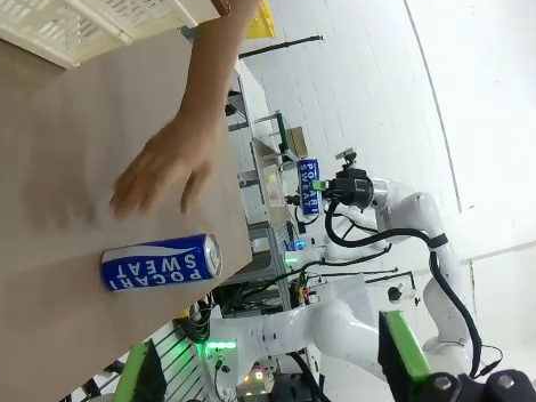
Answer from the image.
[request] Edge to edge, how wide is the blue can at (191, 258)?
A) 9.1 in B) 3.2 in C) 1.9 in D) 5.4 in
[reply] C
